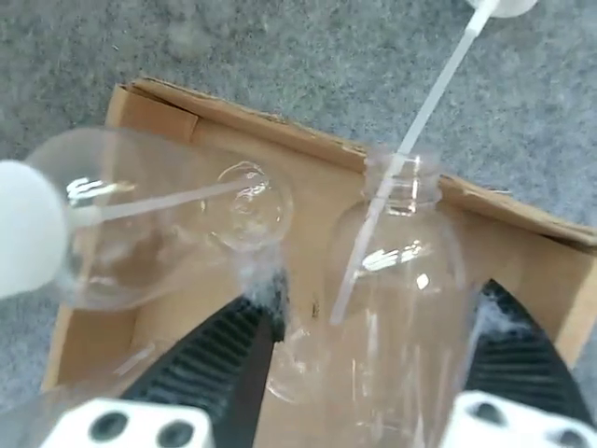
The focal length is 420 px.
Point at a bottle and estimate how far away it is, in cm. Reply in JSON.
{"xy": [115, 215], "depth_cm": 8.9}
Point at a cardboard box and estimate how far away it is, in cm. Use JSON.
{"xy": [537, 254], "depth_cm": 13.2}
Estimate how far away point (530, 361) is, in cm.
8.5
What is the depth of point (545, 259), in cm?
12.6
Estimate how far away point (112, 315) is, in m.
0.17
